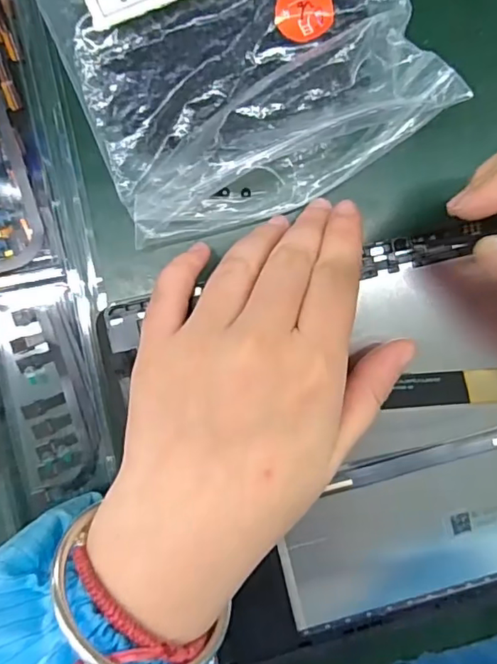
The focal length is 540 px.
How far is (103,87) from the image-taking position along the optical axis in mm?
218

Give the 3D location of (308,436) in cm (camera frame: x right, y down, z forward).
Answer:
(2.0, 3.3, 17.2)

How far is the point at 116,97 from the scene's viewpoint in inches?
8.61

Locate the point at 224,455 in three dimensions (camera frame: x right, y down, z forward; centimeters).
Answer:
(-0.7, 3.7, 16.7)

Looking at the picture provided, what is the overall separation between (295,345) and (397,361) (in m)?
0.043

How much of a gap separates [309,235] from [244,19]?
3.79 inches

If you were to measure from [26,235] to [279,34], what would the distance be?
0.135m

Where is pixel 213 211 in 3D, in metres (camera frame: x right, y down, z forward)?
(-0.014, -0.051, 0.227)

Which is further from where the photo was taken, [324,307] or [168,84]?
[168,84]

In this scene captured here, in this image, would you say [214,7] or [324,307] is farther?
[214,7]

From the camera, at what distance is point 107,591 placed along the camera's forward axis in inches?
6.59

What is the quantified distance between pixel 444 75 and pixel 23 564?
0.230 meters

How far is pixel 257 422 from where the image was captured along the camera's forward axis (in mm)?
167

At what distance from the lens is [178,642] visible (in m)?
0.169

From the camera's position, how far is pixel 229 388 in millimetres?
169

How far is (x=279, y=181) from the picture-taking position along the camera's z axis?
0.229 metres

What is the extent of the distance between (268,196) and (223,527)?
13.4cm

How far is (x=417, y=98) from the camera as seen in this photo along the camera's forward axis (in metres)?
0.208

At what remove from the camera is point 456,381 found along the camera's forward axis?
0.215 m

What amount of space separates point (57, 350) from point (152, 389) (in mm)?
71

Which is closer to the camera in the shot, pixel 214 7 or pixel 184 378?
pixel 184 378
